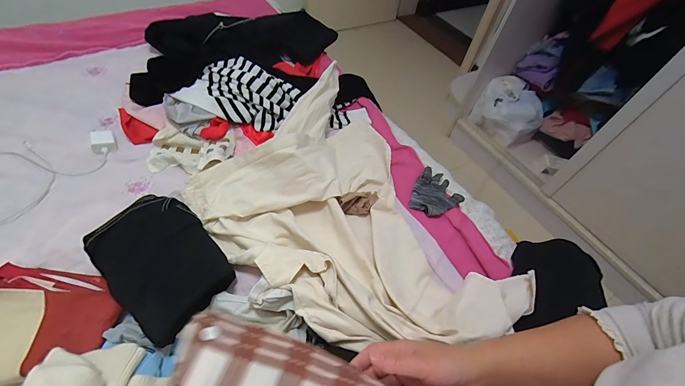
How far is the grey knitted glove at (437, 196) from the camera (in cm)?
77.6
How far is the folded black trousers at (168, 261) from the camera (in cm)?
56.6
